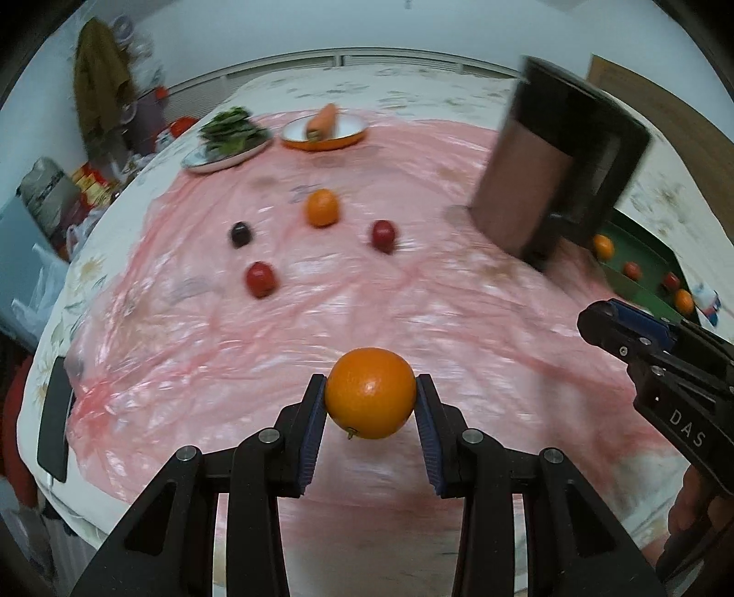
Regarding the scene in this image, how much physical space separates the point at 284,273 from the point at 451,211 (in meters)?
0.219

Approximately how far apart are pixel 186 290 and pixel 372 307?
0.198 meters

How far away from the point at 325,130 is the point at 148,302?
39.0 cm

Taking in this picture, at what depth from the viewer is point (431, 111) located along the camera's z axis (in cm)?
57.2

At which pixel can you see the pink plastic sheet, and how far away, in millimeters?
(321, 312), 241 millimeters

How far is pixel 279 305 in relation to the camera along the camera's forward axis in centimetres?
24.9

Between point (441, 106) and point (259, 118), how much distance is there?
1.571ft

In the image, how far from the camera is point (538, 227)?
0.269 meters

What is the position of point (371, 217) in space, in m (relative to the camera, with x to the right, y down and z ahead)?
(0.004, -0.106, 0.315)

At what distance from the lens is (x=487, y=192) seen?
304 millimetres

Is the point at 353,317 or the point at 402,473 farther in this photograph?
the point at 353,317

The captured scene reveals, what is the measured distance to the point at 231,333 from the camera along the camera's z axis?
0.230 metres

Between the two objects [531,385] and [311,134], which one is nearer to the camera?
[531,385]

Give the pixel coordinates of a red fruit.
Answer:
(383, 235)

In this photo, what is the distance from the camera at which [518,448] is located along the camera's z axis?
0.545 ft

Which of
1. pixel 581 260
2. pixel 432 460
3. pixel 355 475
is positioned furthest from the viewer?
pixel 581 260

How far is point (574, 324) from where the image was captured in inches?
9.26

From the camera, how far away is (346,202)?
1.086 feet

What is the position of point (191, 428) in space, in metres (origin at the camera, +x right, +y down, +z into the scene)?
(-0.139, 0.093, 0.174)

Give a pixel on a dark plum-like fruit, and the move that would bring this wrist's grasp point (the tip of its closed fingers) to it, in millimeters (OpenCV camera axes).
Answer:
(241, 234), offset (-143, -118, 156)
